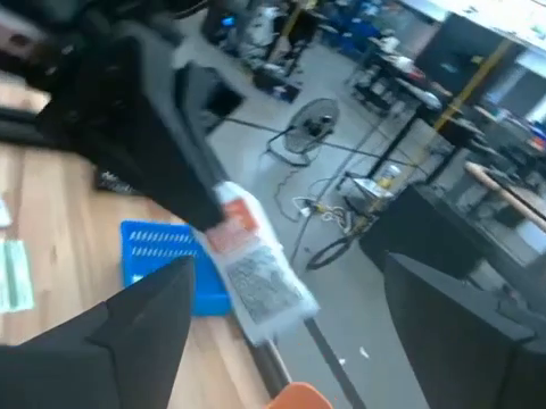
Give the 3D distance separating the surface at (307, 269) and the surface at (5, 143). Measure in meters. Number only.
1.76
In terms of distance to the camera, which is greater: the surface at (5, 143) or the surface at (215, 140)?
surface at (215, 140)
distance from camera to the surface at (414, 158) (meters)? Number only.
3.49
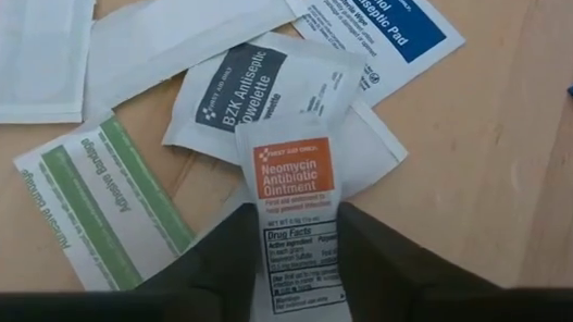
Give the 3D distance separating the surface at (8, 196) and the surface at (369, 263). Measure in meters. Number only.
0.11
In terms of distance to the camera, which is greater: the surface at (369, 263) or the surface at (29, 236)?
surface at (29, 236)
distance from camera to the surface at (159, 7) (meters)? Number only.
0.12
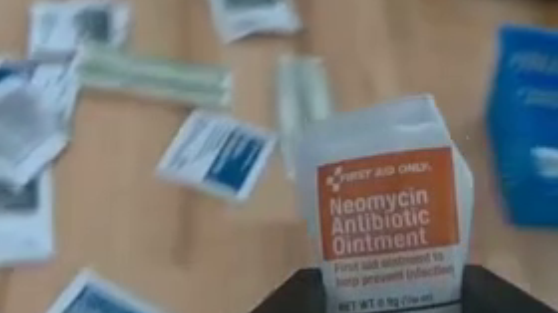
Give the 3D distance separating the surface at (323, 168) and the surface at (487, 40). Measure in meters. Number only.
0.38
In terms of distance to the camera, which is greater: the surface at (373, 312) or the surface at (557, 6)?
surface at (557, 6)
distance from camera to the surface at (415, 226) (meters)? Number only.
0.10
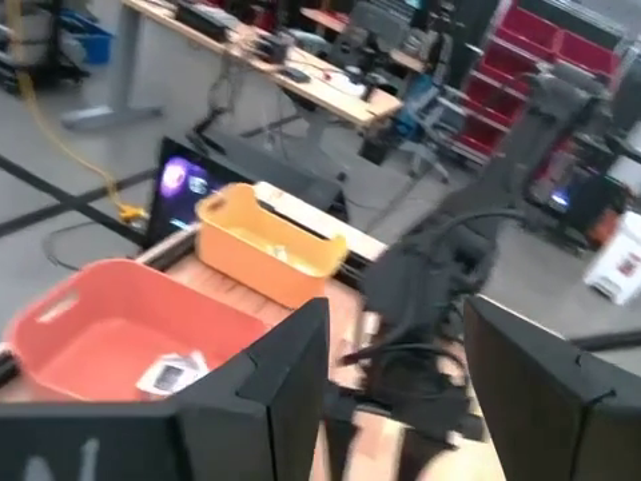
Give the 3D distance separating the surface at (378, 43) and the surface at (126, 96). Measure in meters. Number only.
1.51
In terms of distance to the camera, which is greater: the surface at (294, 430) or the surface at (540, 76)?
surface at (540, 76)
distance from camera to the surface at (378, 43) (meters)? Number only.
2.30
